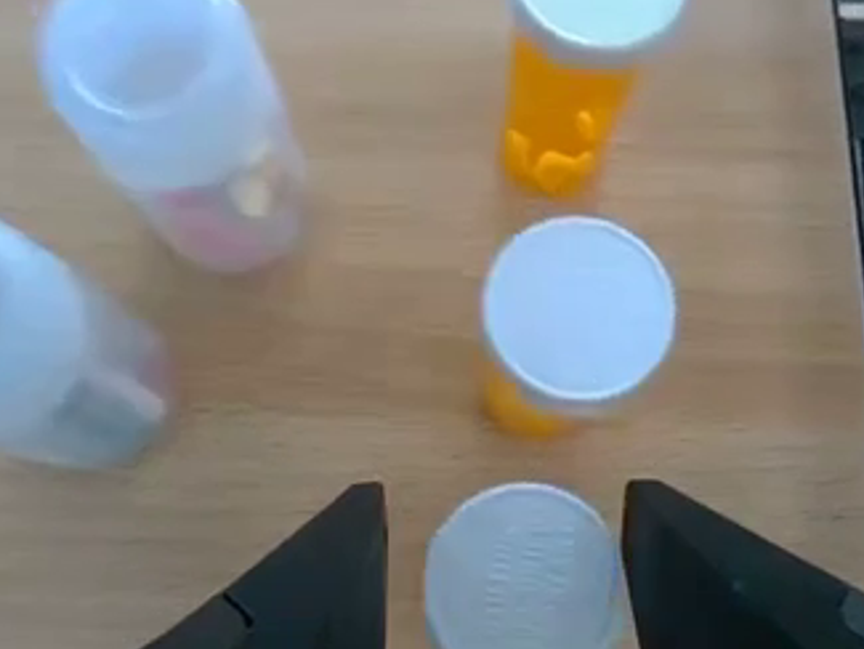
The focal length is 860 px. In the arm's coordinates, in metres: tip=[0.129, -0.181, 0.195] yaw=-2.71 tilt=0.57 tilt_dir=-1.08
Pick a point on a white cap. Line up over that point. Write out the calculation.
White cap: at (522, 565)
Spot straight below the gripper: (520, 516)
Error right in the picture ≈ 0.001 m
Error up in the picture ≈ -0.006 m
Picture right, in the arm's axes = (cos(yaw), sin(yaw)) = (cos(-2.71), sin(-2.71)) = (-0.908, -0.418)
Picture up, in the arm's axes = (-sin(yaw), cos(yaw)) = (0.418, -0.908)
Move = error right × picture right + error up × picture up = 0.001 × (-0.908, -0.418) + (-0.006) × (0.418, -0.908) = (-0.003, 0.005) m
Goal = tip + move = (0.129, -0.181) + (-0.003, 0.005) = (0.126, -0.176) m
Length of the move = √((-0.003)² + 0.005²) = 0.006 m
Lined up before the move (within 0.02 m)? 0.006 < 0.02, so yes
